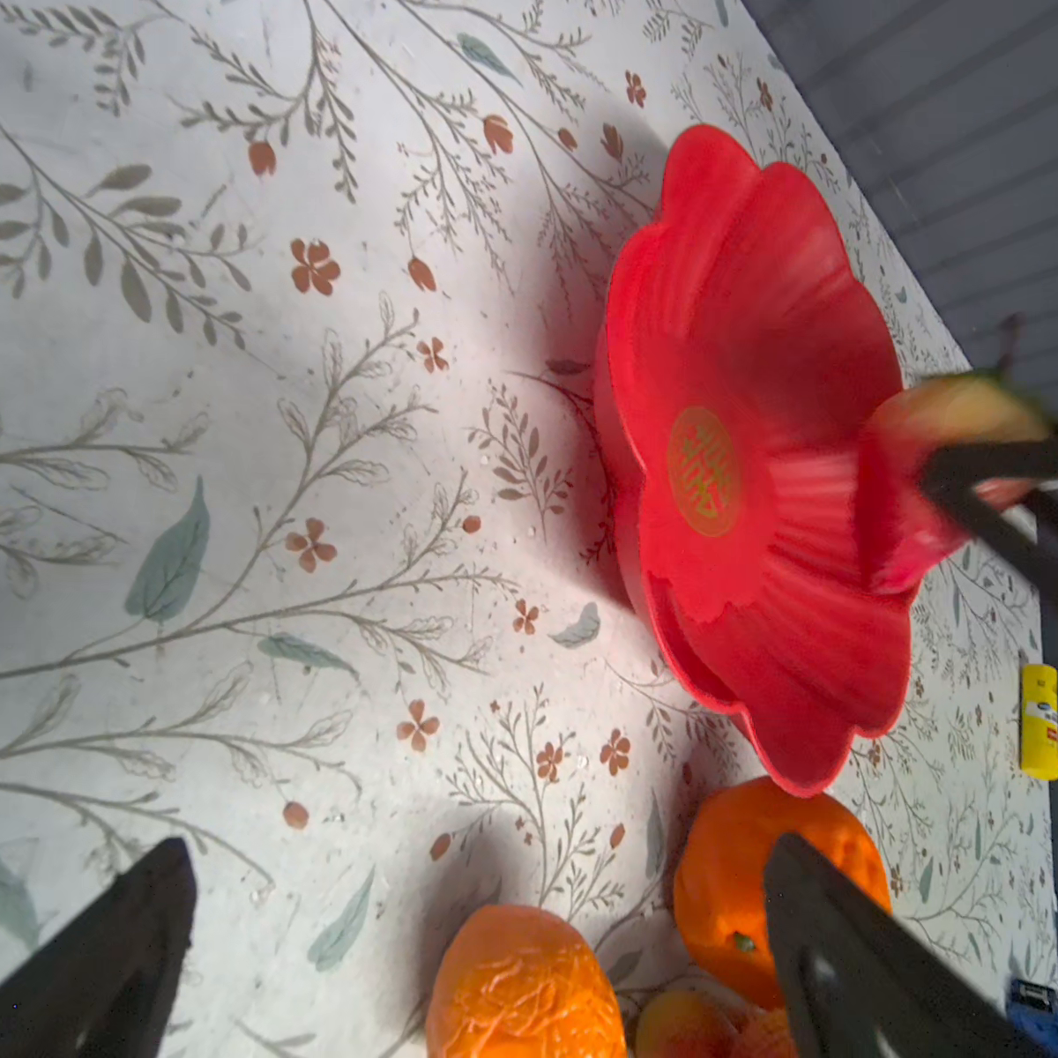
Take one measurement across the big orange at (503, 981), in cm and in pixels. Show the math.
Actual size ≈ 4.7 cm
Edge pixels: (435, 981), (608, 981)
Size in pixels = 608 − 435 = 173 px
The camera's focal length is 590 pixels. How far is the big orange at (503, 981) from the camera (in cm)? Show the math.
Distance from the camera = focal length × actual size / size in pixels = 590 × 4.7 / 173 = 16.0 cm
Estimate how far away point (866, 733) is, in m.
0.258
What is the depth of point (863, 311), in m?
0.311
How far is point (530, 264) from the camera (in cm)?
23.5
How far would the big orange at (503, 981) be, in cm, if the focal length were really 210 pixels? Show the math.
Distance from the camera = focal length × actual size / size in pixels = 210 × 4.7 / 173 = 5.7 cm
